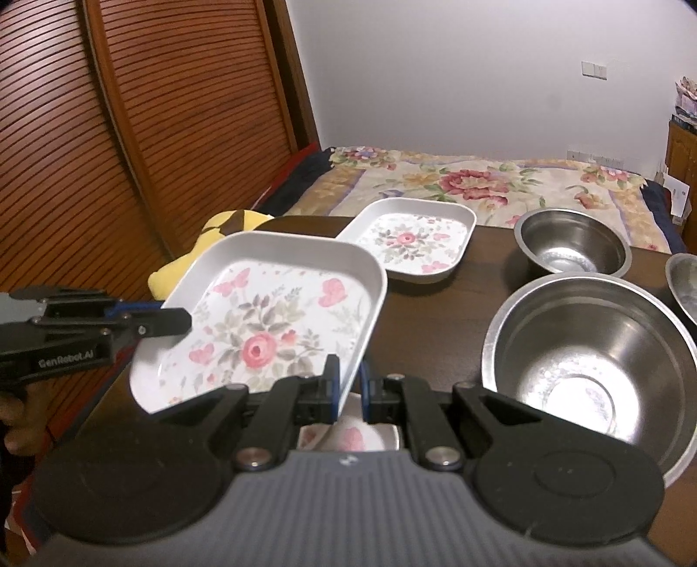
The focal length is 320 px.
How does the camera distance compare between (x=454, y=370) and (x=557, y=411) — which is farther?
(x=454, y=370)

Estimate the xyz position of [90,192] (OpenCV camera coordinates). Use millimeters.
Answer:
(-647, -232, 578)

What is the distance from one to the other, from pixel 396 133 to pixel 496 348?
2.177 m

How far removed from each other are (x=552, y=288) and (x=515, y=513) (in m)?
0.212

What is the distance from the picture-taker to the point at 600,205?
0.830 metres

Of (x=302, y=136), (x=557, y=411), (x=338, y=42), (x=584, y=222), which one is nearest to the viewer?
(x=557, y=411)

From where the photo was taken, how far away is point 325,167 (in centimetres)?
128.4

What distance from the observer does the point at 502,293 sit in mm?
288

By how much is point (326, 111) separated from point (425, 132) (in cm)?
75.3

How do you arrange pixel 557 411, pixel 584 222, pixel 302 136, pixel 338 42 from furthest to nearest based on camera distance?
pixel 338 42, pixel 302 136, pixel 584 222, pixel 557 411

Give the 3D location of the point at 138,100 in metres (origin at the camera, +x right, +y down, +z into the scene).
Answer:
(-0.561, -0.488, 0.605)

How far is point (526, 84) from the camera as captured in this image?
4.741 ft

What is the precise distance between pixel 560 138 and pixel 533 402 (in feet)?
6.768

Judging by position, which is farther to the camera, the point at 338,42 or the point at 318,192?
the point at 338,42

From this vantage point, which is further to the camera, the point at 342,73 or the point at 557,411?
the point at 342,73

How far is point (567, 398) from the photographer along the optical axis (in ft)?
0.628

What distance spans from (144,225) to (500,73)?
1.979 metres

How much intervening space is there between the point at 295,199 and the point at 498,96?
1.477 metres

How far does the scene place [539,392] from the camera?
202mm

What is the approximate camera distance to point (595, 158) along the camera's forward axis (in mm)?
1499

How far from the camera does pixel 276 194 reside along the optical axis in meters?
1.102

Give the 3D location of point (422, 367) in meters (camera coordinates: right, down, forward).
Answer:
(0.057, 0.065, 0.249)

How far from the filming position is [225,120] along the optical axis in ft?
2.993
